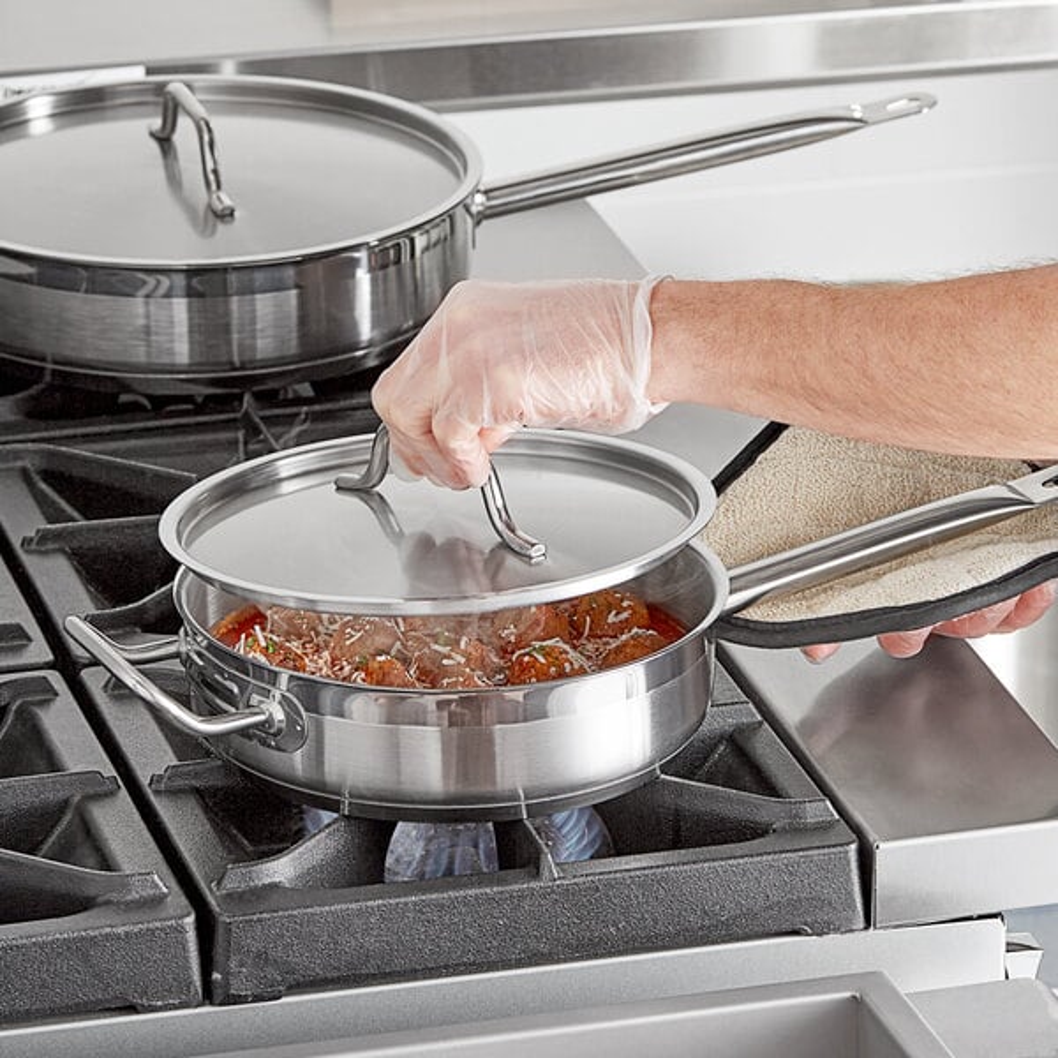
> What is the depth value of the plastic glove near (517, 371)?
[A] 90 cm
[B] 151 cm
B
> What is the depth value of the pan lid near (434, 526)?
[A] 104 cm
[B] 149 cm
B
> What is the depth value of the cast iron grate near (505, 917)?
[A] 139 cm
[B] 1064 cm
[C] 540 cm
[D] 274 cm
A
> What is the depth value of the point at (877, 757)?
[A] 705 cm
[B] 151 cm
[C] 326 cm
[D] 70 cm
B
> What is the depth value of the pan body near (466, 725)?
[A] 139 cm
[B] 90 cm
A
